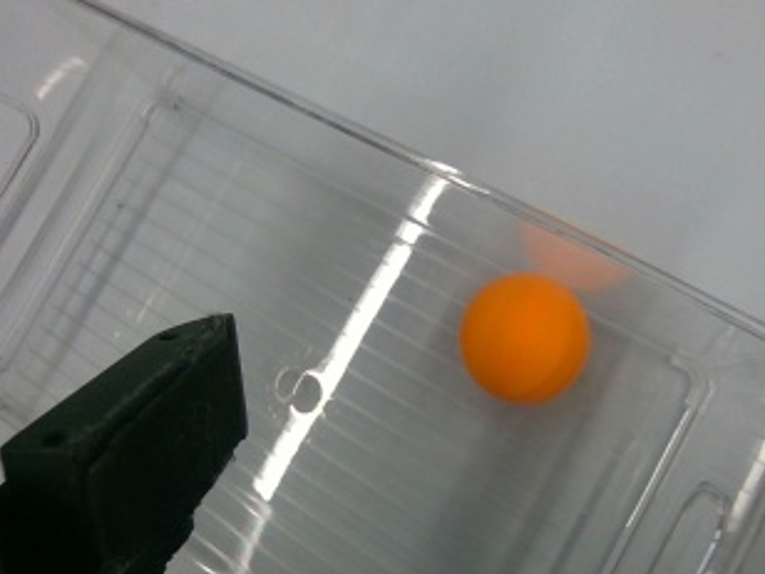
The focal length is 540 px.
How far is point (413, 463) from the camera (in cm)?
19.1
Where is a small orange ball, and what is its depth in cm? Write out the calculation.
Pixel: (522, 329)
Opposite edges: (479, 292), (569, 382)
Apparent size = √((569 - 479)² + (382 - 292)²) = 127 px
Physical size ≈ 3.6 cm
Depth = focal length · physical size / apparent size = 540 · 3.6 / 127 = 15.3 cm
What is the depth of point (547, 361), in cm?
15.0
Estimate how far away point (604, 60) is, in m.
0.20
